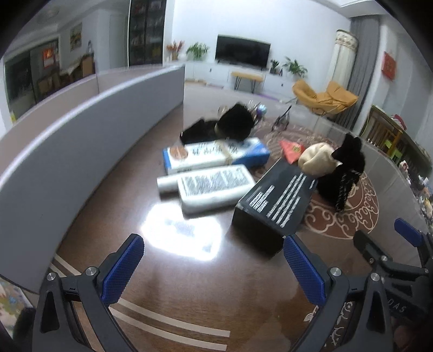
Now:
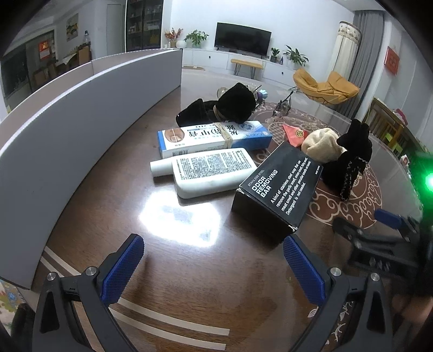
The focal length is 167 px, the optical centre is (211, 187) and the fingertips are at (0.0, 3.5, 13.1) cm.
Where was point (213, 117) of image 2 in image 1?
[214, 136]
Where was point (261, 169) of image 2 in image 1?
[259, 185]
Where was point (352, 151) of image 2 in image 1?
[346, 164]
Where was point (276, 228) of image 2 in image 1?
[271, 240]
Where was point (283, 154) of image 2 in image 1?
[279, 171]
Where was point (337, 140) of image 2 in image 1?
[332, 154]
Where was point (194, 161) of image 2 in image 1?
[198, 178]
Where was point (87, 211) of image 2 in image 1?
[95, 223]
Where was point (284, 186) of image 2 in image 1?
[280, 201]
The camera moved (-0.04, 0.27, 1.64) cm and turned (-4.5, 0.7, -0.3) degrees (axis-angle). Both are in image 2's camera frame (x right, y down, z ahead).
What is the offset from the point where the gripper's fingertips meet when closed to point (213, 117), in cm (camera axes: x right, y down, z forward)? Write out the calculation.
Match in image 1: (214, 136)
Lens distortion: small
Corrected for the turn = (214, 136) rotated by (4.5, -0.7, 0.3) degrees = (212, 121)
Parallax in y = 121 - 117 = 4 px, too small to triangulate
Depth ≈ 23.4 cm
Right of the camera ≈ 0.2 cm
Down from the camera ≈ -10.5 cm
Offset = (right, down, depth) - fingertips = (0.2, -10.5, 23.4) - (0.0, 3.5, 13.1) = (0.2, -14.0, 10.3) cm
Between the fingers? no
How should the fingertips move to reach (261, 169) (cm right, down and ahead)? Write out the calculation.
Match in image 1: (259, 185)
Lens distortion: small
Corrected for the turn = (259, 185) rotated by (4.5, -0.7, 0.3) degrees = (257, 172)
Parallax in x = 257 - 261 = -4 px, too small to triangulate
Depth ≈ 15.6 cm
Right of the camera ≈ 4.8 cm
Down from the camera ≈ -1.8 cm
Offset = (right, down, depth) - fingertips = (4.8, -1.8, 15.6) - (0.0, 3.5, 13.1) = (4.8, -5.3, 2.5) cm
Between the fingers? no
